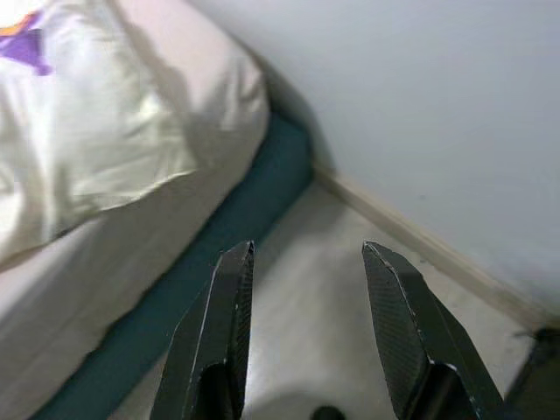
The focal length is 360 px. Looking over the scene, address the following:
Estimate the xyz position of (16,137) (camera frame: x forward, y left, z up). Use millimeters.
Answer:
(334, 249, 65)

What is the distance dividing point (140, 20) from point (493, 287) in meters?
0.66

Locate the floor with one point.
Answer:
(332,290)

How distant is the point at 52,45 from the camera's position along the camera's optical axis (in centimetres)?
33.8

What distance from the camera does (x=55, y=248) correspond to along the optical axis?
1.212 feet

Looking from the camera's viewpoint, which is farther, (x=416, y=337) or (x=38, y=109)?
(x=38, y=109)

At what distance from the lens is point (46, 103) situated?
330 millimetres

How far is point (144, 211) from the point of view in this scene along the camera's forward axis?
0.41 metres

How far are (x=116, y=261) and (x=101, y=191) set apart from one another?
111mm

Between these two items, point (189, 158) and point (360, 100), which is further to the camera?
point (360, 100)

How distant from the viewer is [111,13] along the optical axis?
15.81 inches

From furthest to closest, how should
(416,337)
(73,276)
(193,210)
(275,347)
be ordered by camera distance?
(275,347) → (193,210) → (73,276) → (416,337)

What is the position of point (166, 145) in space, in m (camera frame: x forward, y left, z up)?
(0.365, 0.116, 0.062)

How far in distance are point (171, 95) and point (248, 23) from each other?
16.6cm

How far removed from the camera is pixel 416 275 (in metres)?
0.09

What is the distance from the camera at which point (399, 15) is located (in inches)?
11.50

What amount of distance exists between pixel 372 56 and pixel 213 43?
0.649 feet

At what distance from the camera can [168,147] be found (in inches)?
14.39
